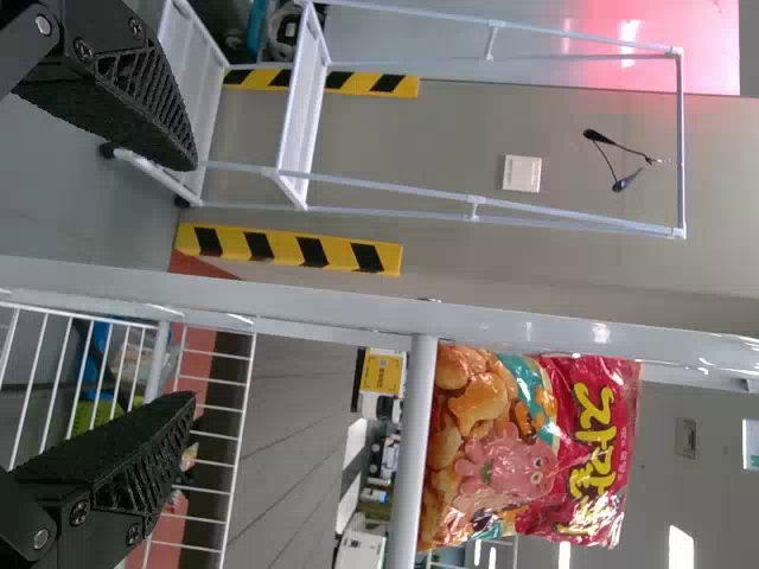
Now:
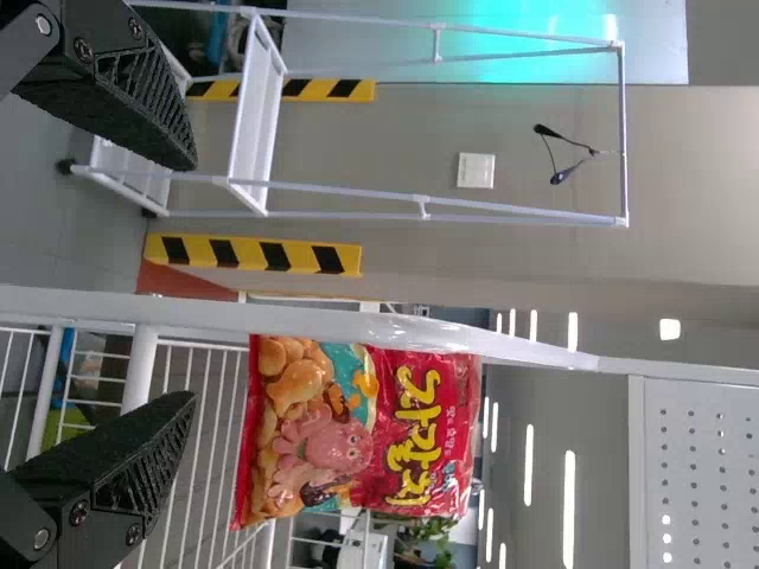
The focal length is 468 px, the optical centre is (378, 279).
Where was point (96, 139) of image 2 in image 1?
hidden
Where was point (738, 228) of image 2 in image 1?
out of view
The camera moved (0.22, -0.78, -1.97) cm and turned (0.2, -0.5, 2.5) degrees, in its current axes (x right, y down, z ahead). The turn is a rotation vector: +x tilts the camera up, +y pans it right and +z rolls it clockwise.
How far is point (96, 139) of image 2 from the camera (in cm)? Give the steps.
Same point in image 1: hidden, so can't triangulate
Estimated depth ≈ 127.8 cm
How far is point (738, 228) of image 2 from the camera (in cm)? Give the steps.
Same point in image 1: out of view, so can't triangulate
Estimated depth ≈ 141.8 cm
